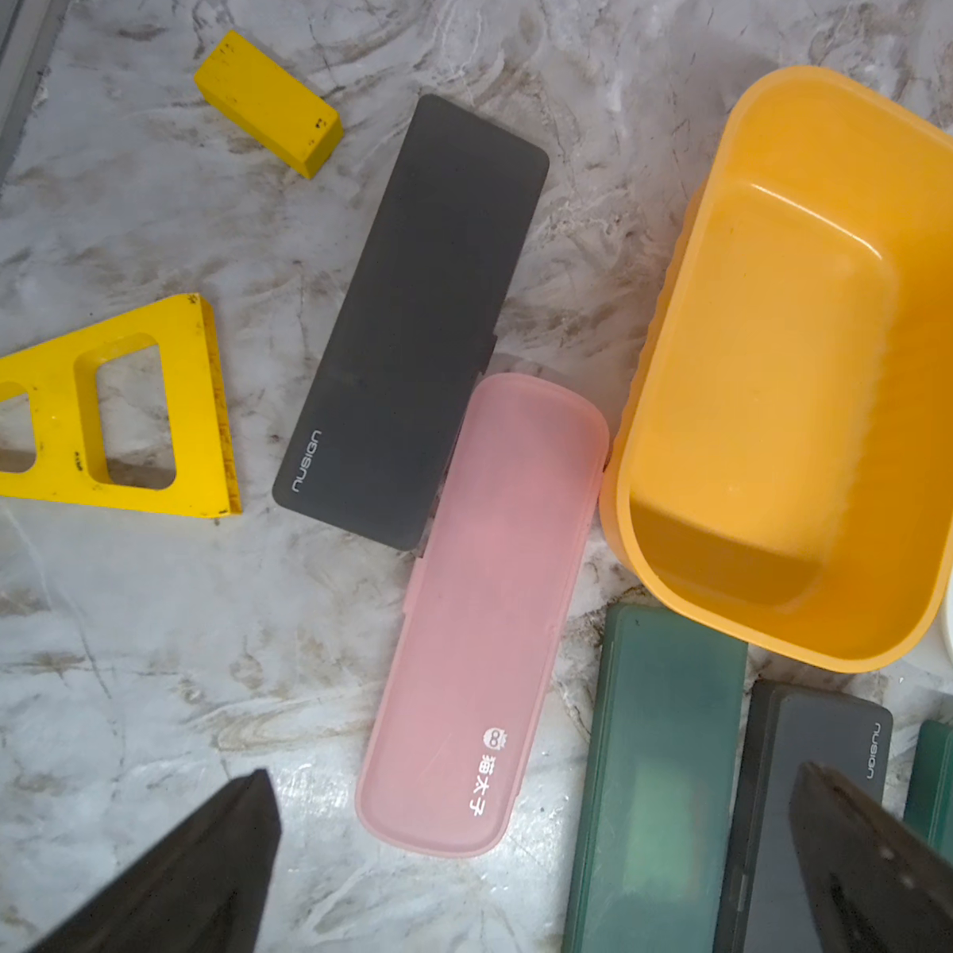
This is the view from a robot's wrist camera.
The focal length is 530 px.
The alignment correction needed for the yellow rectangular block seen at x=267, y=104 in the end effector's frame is 12.7 cm left and 12.8 cm up.
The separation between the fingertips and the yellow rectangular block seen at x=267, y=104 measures 30.1 cm.
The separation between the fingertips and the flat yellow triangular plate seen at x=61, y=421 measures 25.7 cm.
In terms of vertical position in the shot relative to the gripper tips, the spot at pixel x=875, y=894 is further down.
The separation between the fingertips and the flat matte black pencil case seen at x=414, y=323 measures 20.6 cm.
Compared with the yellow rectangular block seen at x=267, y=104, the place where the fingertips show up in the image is lower.
